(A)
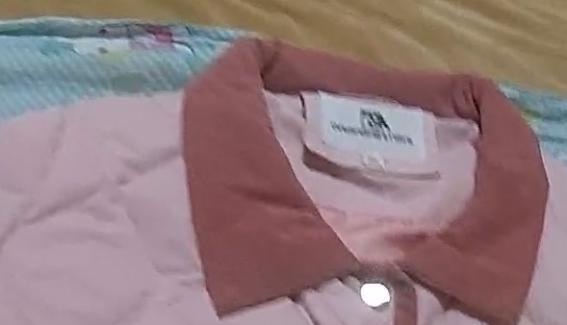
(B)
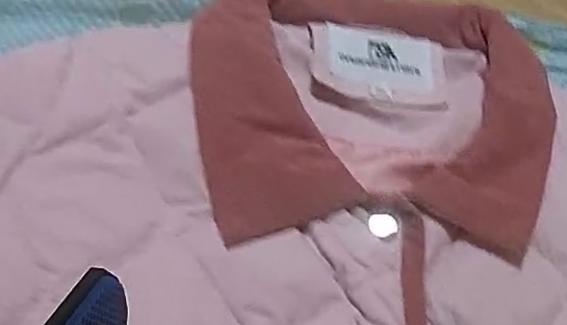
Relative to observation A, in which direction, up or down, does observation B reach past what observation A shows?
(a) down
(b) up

(a) down

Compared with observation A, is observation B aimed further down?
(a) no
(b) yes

(b) yes

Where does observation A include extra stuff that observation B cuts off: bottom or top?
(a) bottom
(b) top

(b) top

